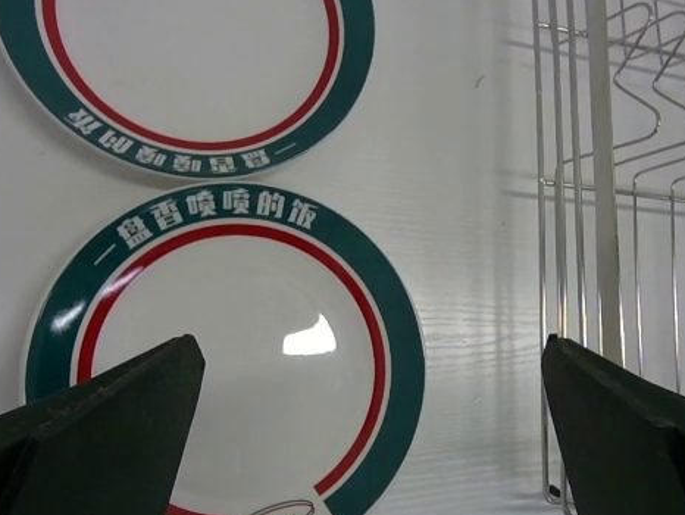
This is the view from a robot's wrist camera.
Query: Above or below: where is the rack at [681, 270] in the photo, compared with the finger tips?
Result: In the photo, the rack at [681, 270] is above the finger tips.
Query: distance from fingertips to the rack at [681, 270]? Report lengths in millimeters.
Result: Something like 335 mm.
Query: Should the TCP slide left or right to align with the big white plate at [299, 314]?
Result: For the big white plate at [299, 314], it's left.
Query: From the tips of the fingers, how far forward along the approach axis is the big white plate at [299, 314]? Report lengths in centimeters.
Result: About 11 cm, forward only.
